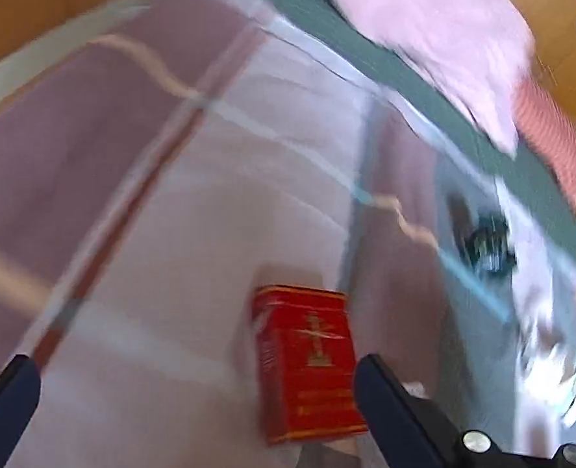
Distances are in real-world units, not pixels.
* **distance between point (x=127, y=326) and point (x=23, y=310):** 0.055 metres
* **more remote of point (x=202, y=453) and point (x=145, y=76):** Point (x=145, y=76)
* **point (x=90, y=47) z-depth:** 0.256 metres
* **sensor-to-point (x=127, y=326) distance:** 0.188 metres
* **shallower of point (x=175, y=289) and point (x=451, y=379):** Point (x=175, y=289)
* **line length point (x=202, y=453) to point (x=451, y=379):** 0.221 metres
